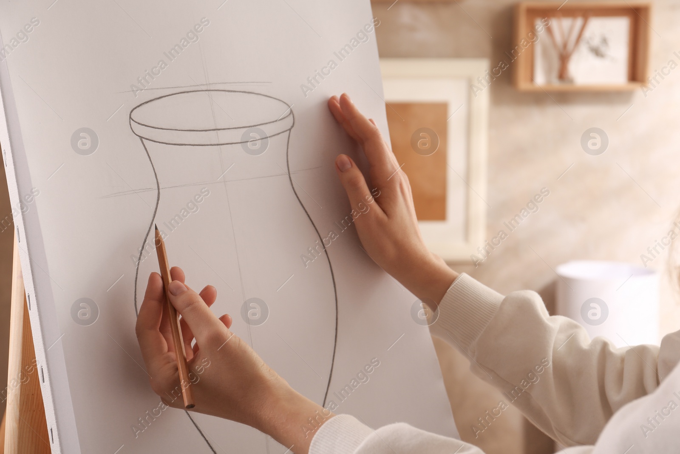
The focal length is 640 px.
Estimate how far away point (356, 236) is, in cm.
70.5
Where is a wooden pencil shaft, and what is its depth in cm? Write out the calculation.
Pixel: (175, 323)
Edge pixels: (157, 229), (190, 408)
Size in pixels = √((190 - 157)² + (408 - 229)²) = 182 px
True size ≈ 15.0 cm
Distance = focal length · true size / size in pixels = 640 · 15.0 / 182 = 52.7 cm
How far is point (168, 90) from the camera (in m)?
0.602
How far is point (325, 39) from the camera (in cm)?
70.0
